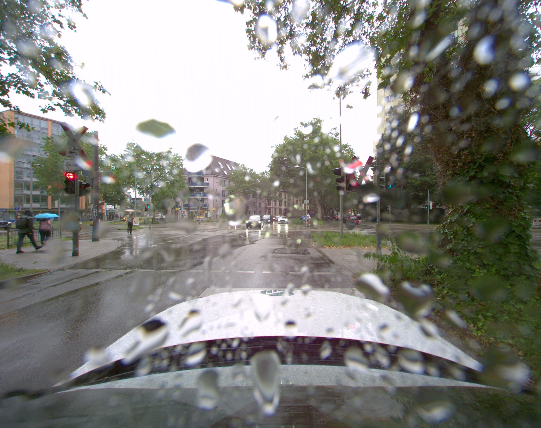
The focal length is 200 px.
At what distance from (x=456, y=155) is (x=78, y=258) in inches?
1494

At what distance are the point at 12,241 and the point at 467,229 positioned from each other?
124ft

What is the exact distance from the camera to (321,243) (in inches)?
370

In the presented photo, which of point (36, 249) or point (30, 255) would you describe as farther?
point (36, 249)

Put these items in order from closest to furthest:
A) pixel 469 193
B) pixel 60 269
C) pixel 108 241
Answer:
1. pixel 60 269
2. pixel 108 241
3. pixel 469 193

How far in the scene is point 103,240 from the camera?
505 inches

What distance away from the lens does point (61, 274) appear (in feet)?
17.6

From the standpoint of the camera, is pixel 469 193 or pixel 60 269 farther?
pixel 469 193

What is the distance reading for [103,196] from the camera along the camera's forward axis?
827 centimetres

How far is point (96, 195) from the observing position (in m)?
8.18

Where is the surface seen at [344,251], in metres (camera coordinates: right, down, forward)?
(2.80, 1.52, 8.09)

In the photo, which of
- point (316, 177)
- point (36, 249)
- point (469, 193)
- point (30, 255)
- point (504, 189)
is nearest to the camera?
point (30, 255)

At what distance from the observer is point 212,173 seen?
53428 mm

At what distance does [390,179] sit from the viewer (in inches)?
270

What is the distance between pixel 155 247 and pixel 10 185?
2282 inches

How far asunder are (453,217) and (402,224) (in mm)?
42880

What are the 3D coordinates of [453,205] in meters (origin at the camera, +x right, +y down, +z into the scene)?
(32.38, -1.23, 36.68)

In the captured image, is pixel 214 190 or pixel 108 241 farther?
pixel 214 190

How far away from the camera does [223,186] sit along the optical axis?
5680 cm

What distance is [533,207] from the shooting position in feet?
102

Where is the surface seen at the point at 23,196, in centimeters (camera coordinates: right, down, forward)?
(-5271, -331, 4252)

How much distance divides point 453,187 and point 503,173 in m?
4.22

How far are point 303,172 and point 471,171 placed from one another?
22169mm
